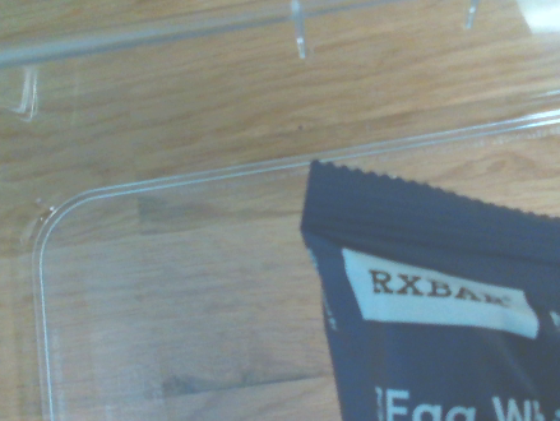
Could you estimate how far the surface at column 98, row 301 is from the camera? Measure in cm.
24.2 cm
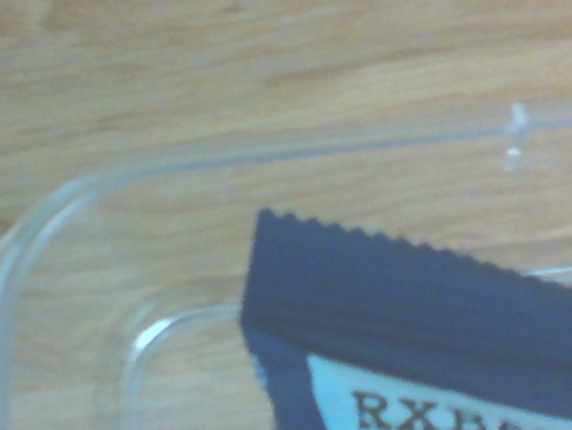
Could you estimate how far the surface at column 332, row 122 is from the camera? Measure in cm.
34.3 cm
